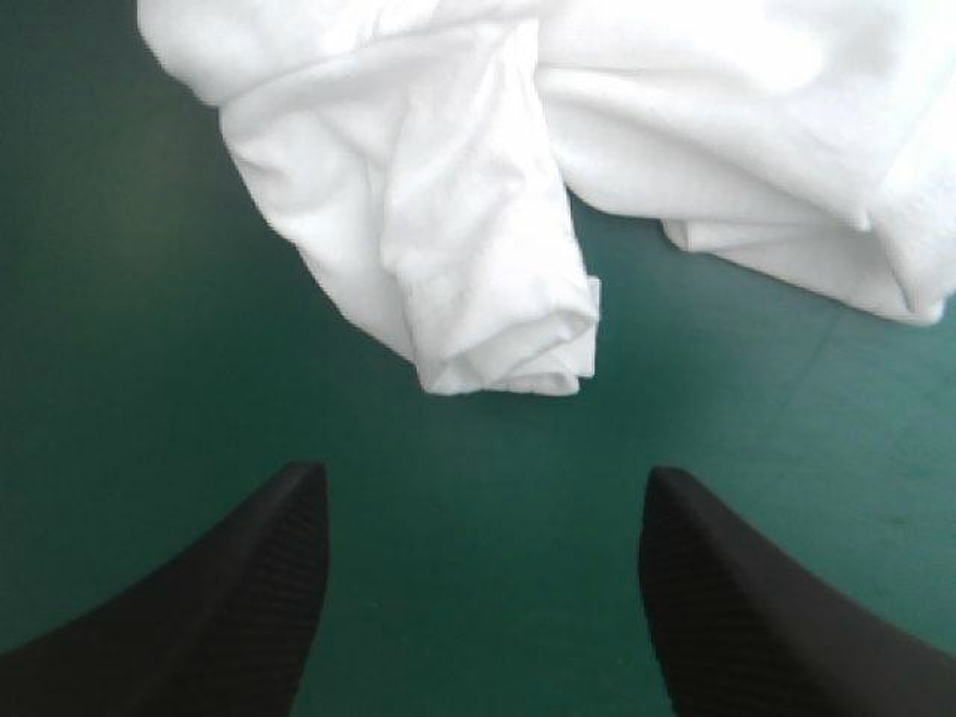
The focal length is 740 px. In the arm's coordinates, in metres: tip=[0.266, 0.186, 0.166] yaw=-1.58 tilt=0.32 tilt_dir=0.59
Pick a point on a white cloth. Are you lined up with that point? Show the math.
White cloth: pixel (781, 127)
Where the gripper would land: (533, 414)
Gap right in the image ≈ 0.052 m
Gap up in the image ≈ 0.069 m
Image right, in the arm's axes = (cos(yaw), sin(yaw)) = (cos(-1.58), sin(-1.58)) = (-0.009, -1.000)
Image up, in the arm's axes = (-sin(yaw), cos(yaw)) = (1.000, -0.009)
Move = gap right · image right + gap up · image up = 0.052 · (-0.009, -1.000) + 0.069 · (1.000, -0.009) = (0.069, -0.053) m
Goal = tip + move = (0.266, 0.186) + (0.069, -0.053) = (0.335, 0.133) m
Distance to move = √(0.069² + (-0.053)²) = 0.087 m
Lined up (within 0.02 m)? 0.087 ≥ 0.02, so no
